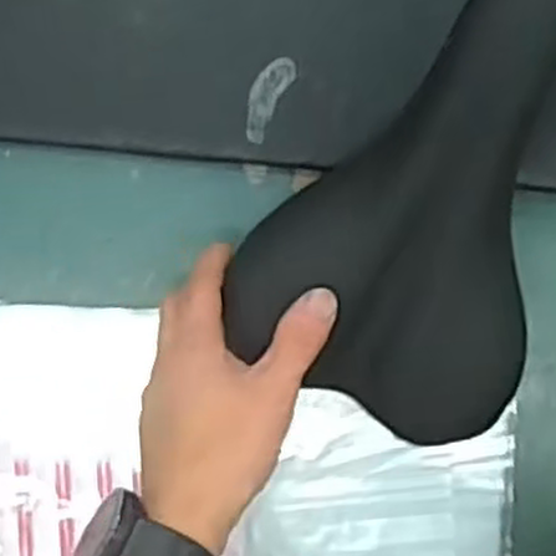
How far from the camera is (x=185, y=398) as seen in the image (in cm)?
44.4

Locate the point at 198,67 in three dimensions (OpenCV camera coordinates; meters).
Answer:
(-0.045, -0.120, 0.528)

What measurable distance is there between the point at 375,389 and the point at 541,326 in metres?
0.12

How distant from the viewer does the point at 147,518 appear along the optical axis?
0.42 metres

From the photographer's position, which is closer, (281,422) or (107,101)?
(281,422)

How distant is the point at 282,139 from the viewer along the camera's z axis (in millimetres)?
526

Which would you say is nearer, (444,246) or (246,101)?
(444,246)

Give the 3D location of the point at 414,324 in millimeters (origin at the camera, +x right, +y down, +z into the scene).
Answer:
(70, 23, 482)

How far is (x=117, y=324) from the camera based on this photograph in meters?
0.62

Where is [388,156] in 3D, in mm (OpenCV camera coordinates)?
(54, -60, 460)

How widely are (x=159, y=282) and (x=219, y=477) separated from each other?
161 mm

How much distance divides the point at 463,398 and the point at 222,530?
15.1 cm

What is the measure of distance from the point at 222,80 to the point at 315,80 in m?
0.05

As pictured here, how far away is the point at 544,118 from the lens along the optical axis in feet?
1.69

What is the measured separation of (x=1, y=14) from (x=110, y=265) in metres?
0.16

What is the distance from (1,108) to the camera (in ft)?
1.75

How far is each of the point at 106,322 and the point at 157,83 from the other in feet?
0.57

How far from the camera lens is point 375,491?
556 mm

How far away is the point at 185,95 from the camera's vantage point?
53.2 centimetres

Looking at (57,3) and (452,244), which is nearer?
(452,244)

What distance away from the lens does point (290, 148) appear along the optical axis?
1.729ft
